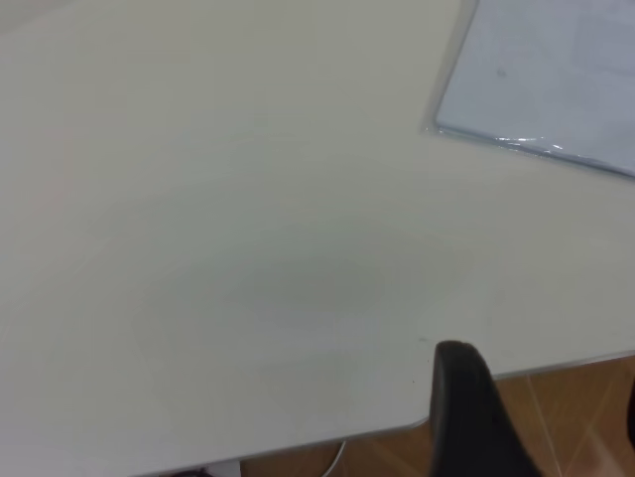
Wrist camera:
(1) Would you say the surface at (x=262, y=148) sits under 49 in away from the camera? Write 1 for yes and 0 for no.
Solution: 1
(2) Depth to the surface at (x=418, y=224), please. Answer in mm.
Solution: 518 mm
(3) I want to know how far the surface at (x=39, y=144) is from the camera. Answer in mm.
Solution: 565 mm
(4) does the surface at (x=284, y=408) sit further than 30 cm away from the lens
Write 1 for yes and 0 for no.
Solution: 1
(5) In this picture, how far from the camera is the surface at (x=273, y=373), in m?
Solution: 0.465 m
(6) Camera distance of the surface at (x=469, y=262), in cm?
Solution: 50.2 cm
